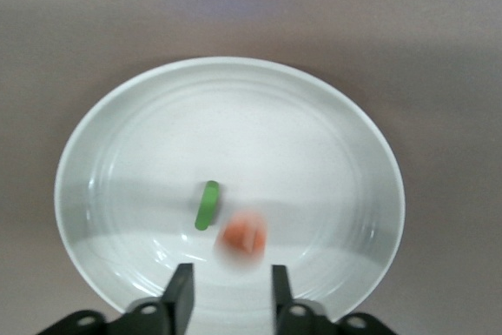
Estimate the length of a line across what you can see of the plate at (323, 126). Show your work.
Real span: about 19.2 cm
Opposite edges: (73, 131), (387, 270)
Span in the image = sqrt((387 - 73)^2 + (270 - 131)^2) = 343 px
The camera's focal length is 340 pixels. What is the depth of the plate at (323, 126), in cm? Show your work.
Depth = focal length * real span / span in the image = 340 * 19.2 / 343 = 19.0 cm
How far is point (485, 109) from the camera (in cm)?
18.7
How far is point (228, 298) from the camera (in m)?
0.242
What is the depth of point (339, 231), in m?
0.216
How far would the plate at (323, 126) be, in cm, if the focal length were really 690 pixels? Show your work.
Depth = focal length * real span / span in the image = 690 * 19.2 / 343 = 38.6 cm
